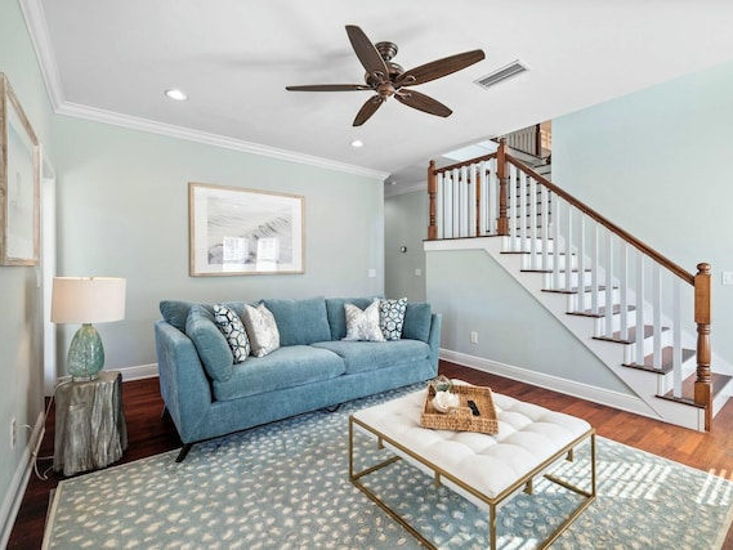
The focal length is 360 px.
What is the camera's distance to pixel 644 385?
8.85ft

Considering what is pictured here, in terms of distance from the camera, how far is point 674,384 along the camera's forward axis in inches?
100

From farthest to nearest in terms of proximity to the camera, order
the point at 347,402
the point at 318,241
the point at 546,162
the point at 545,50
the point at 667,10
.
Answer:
the point at 546,162, the point at 318,241, the point at 347,402, the point at 545,50, the point at 667,10

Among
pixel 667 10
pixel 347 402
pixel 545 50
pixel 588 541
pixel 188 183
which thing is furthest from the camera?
pixel 188 183

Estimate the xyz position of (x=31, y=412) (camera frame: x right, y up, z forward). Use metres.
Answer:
(-1.99, -0.82, 2.21)

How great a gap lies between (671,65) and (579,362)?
92.7 inches

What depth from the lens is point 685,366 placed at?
2987 mm

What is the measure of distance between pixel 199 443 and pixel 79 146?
2.92 meters

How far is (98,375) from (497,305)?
3390 millimetres

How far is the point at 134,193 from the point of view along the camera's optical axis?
3.62 meters

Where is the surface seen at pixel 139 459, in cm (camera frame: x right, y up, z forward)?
(-134, -109, 218)

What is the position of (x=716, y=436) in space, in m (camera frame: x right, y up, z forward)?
(2.37, -1.09, 2.37)

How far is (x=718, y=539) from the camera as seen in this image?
4.85 ft

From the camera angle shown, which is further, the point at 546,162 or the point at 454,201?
the point at 546,162

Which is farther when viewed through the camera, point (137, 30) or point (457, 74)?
point (457, 74)

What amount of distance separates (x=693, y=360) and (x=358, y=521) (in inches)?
129

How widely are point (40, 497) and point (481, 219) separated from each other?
13.2 ft

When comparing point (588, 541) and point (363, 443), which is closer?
point (588, 541)

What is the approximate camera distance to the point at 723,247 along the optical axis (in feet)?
10.3

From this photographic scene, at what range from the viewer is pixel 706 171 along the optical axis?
3224 millimetres

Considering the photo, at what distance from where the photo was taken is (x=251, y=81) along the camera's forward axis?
282 centimetres

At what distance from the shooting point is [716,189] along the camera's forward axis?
10.4 ft

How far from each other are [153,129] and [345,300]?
102 inches
